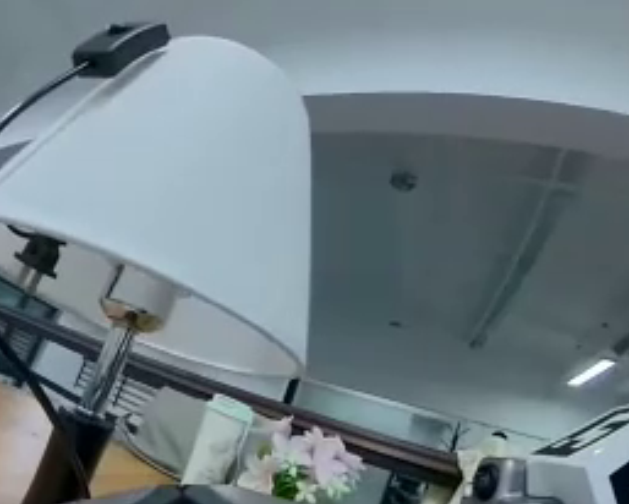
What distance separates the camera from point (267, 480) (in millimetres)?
426

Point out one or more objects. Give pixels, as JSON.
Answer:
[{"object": "lamp", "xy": [143, 206]}]

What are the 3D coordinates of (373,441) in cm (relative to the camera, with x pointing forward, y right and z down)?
(81.8, 15.5, 43.1)

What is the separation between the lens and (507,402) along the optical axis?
5121mm

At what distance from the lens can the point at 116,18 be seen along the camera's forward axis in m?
2.514

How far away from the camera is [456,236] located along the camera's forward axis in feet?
12.082

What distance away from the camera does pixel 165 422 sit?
674mm

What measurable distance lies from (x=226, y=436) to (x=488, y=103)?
1401 millimetres

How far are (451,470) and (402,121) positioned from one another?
1240mm

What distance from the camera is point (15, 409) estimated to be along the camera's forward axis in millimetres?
555

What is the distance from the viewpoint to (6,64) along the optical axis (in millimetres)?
2842

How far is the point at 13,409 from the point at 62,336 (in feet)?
2.420

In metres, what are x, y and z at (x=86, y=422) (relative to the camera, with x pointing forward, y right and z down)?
(0.158, -0.119, 0.092)

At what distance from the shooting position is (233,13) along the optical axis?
2330 millimetres

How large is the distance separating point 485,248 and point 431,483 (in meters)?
3.299
